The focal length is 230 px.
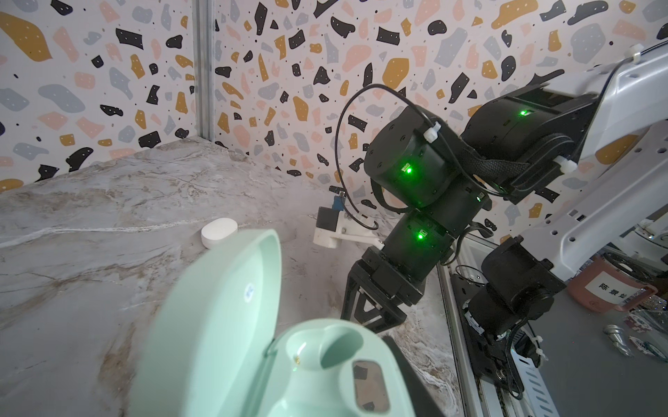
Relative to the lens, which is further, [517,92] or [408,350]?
[408,350]

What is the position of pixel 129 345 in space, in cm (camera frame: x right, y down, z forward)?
(-21.1, 12.3, 24.4)

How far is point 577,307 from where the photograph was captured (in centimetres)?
53.4

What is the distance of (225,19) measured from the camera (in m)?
0.581

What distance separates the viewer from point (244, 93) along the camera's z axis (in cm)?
65.8

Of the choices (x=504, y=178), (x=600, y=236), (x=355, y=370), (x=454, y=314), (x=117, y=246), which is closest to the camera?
(x=355, y=370)

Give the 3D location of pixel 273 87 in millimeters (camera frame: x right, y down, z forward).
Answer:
(-153, -337, 633)

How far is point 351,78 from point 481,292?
0.522 metres

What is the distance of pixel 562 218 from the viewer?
0.312 meters

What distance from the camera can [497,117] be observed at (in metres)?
0.213

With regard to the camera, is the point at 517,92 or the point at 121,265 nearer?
the point at 517,92

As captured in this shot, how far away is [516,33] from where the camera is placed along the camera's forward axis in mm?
476

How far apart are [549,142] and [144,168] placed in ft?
2.098

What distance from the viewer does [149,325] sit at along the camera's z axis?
265 mm

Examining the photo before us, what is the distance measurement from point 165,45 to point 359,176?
21.49 inches

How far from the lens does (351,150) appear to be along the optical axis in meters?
0.657

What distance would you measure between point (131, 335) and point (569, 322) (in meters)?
0.753
